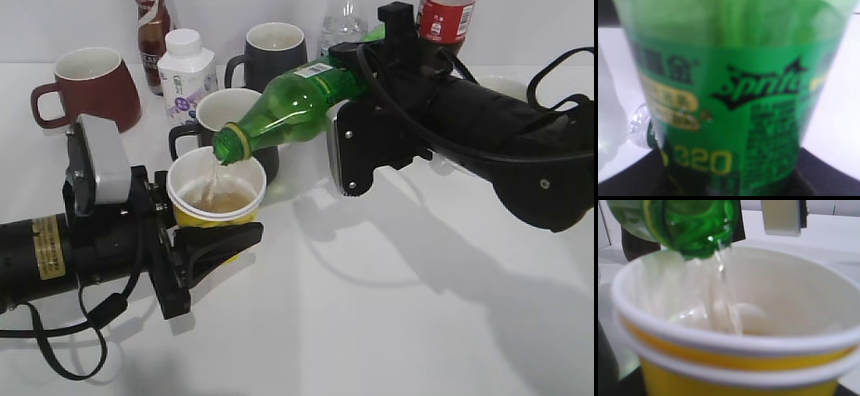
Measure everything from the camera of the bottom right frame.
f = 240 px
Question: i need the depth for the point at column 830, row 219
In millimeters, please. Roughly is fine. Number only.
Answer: 590

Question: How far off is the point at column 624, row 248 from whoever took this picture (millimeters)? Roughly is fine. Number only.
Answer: 392

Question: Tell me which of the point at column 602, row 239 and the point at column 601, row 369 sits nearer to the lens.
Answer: point at column 601, row 369

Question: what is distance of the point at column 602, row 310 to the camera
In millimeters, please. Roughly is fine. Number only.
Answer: 287

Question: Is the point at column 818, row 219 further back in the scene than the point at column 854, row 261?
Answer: yes

